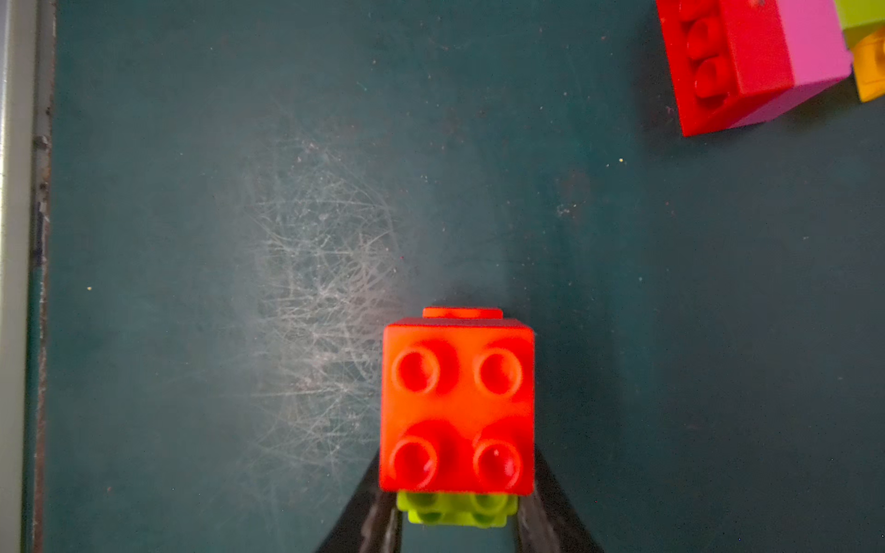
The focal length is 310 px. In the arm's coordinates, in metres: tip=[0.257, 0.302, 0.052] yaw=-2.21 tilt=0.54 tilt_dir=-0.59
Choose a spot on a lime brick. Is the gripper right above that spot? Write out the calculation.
Lime brick: pixel (457, 512)
Going straight down, the gripper lands at: (451, 400)
Gap right in the image: about 0.003 m
Gap up in the image: about -0.008 m
Image right, in the arm's axes = (cos(yaw), sin(yaw)) = (cos(-2.21), sin(-2.21)) = (-0.597, -0.803)
Image up, in the arm's axes = (-sin(yaw), cos(yaw)) = (0.803, -0.597)
Move = gap right * image right + gap up * image up = 0.003 * (-0.597, -0.803) + (-0.008) * (0.803, -0.597) = (-0.008, 0.002) m
Goal = tip + move = (0.257, 0.302) + (-0.008, 0.002) = (0.249, 0.304) m
Length of the move = sqrt((-0.008)^2 + 0.002^2) = 0.008 m
Lined up (within 0.02 m)? 0.008 < 0.02, so yes
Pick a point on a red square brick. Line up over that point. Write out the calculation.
Red square brick: pixel (457, 407)
Going straight down, the gripper lands at: (451, 400)
Gap right in the image: about 0.004 m
Gap up in the image: about 0.020 m (as if seen from straight overhead; perspective puts the point's pixel below the landing spot)
Image right, in the arm's axes = (cos(yaw), sin(yaw)) = (cos(-2.21), sin(-2.21)) = (-0.597, -0.803)
Image up, in the arm's axes = (-sin(yaw), cos(yaw)) = (0.803, -0.597)
Move = gap right * image right + gap up * image up = 0.004 * (-0.597, -0.803) + 0.020 * (0.803, -0.597) = (0.014, -0.015) m
Goal = tip + move = (0.257, 0.302) + (0.014, -0.015) = (0.271, 0.287) m
Length of the move = sqrt(0.014^2 + (-0.015)^2) = 0.021 m
Lined up already (within 0.02 m)? 0.021 >= 0.02, so no
